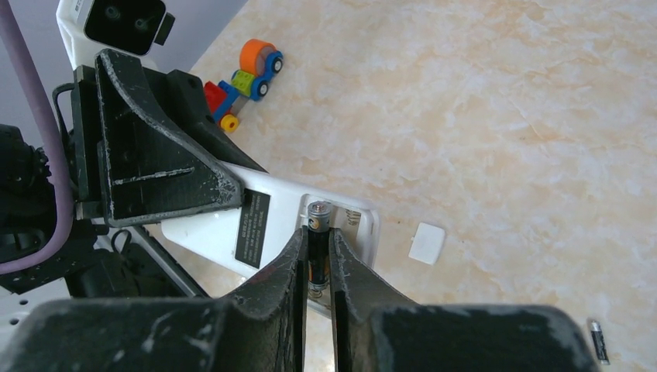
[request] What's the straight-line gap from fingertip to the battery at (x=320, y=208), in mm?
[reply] Around 16 mm.
